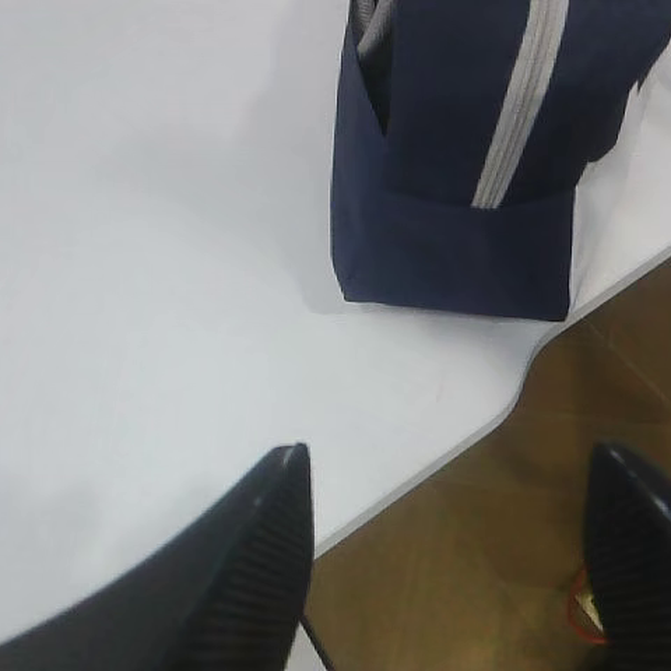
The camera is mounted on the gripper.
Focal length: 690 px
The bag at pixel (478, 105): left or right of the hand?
Right
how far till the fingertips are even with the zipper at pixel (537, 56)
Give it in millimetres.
200 mm
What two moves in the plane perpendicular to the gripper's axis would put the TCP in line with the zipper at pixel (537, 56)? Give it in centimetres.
Right by 3.7 cm, up by 7.2 cm
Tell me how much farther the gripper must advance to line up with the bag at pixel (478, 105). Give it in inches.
8.1 in
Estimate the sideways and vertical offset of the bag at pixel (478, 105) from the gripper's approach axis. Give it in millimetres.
Right by 14 mm, up by 53 mm
